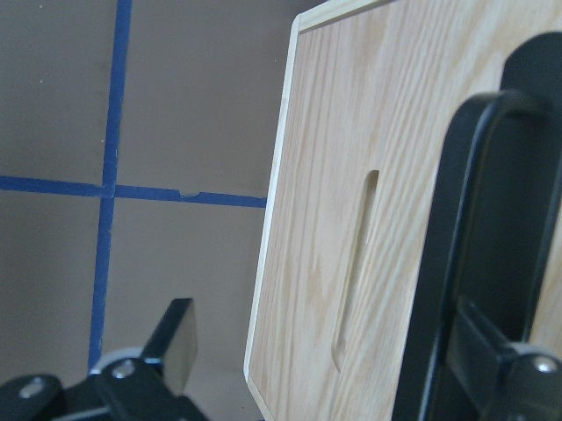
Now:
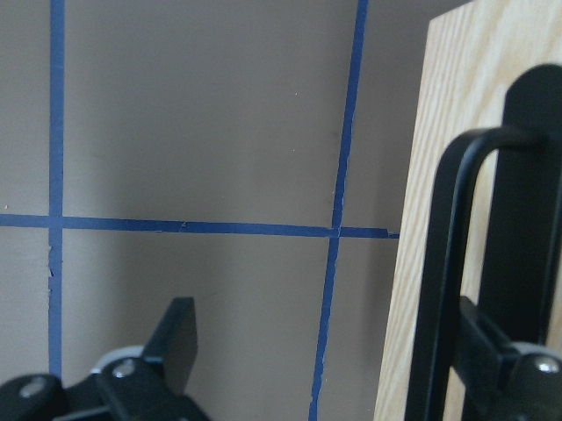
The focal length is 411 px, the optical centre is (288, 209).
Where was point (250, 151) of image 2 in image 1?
out of view
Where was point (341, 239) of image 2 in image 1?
[116, 199]
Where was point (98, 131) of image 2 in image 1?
out of view
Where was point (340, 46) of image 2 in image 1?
out of view
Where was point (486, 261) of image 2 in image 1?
moved
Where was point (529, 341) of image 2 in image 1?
moved
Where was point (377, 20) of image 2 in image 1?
out of view
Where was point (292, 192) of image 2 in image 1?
[43, 137]
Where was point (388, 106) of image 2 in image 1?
[175, 39]
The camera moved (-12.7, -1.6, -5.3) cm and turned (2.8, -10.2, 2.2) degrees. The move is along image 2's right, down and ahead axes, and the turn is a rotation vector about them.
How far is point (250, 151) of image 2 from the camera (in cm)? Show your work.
Same point in image 1: out of view, so can't triangulate
Depth ~ 36.1 cm
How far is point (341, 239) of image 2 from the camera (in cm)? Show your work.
Same point in image 1: (116, 199)
Lens distortion: small
With the camera's turn undone = (116, 199) rotated by (-2.8, 10.2, -2.2) degrees = (197, 224)
Disparity in x = 197 - 341 = -144 px
Pixels from centre = 197 - 288 = -91 px
Depth = (focal length * move right - pixels from centre * move ahead) / disparity = (411 * (-12.7) - (-91) * (-5.3)) / (-144) = (-5219.7 - 482.3) / (-144) = -5702 / (-144) = 39.6 cm
